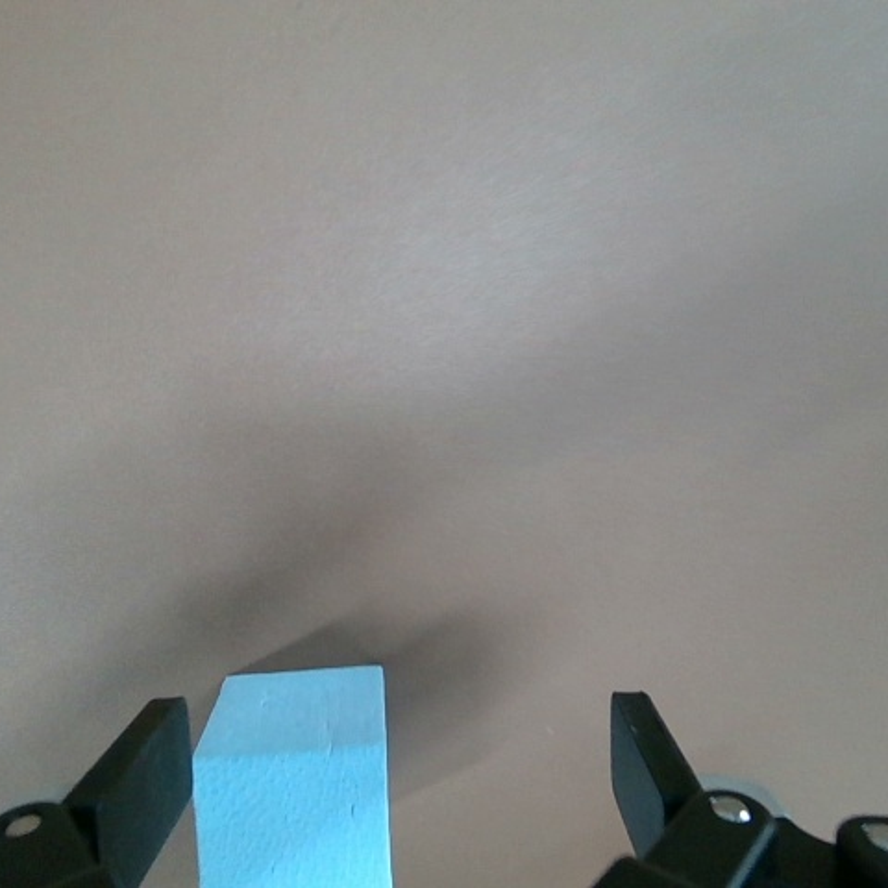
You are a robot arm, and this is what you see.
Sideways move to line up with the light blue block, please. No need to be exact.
My estimate is 4 cm left.
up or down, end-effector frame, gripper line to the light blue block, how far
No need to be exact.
Moving 4 cm down aligns it.
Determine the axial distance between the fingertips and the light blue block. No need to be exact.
About 5 cm along the axis.
